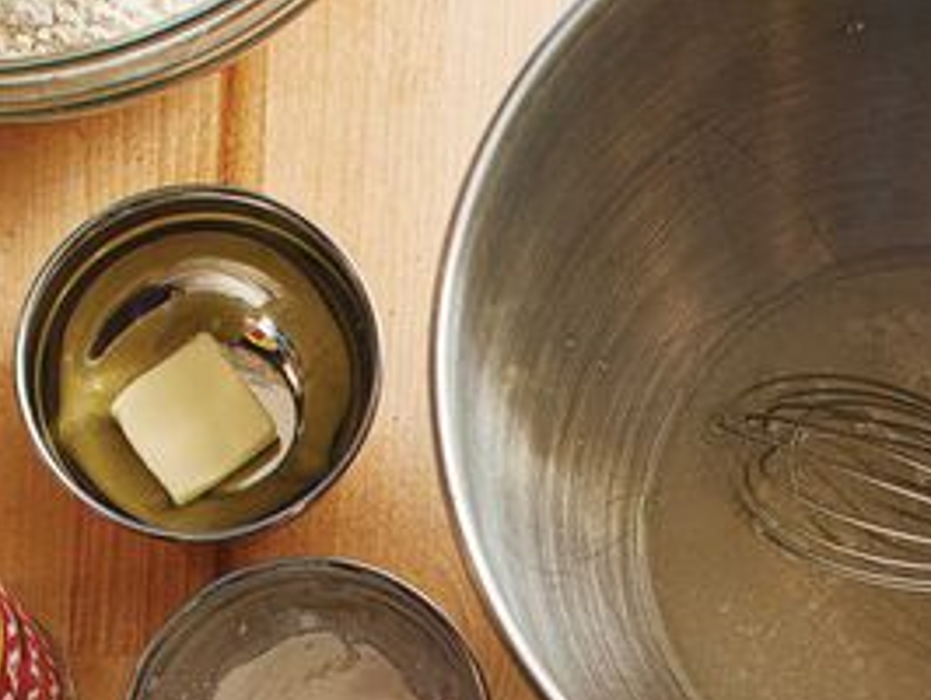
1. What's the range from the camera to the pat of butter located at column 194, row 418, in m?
Somewhere near 0.770 metres.
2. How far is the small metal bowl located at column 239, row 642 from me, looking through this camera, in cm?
It's about 78.2 centimetres away.
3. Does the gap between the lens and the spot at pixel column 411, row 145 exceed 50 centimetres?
yes
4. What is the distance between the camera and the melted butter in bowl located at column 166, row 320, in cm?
Somewhere near 79.6 centimetres.
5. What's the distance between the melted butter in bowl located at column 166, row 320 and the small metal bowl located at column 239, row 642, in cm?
It comes to 8.4 centimetres.
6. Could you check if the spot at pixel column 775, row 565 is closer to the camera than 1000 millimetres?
yes
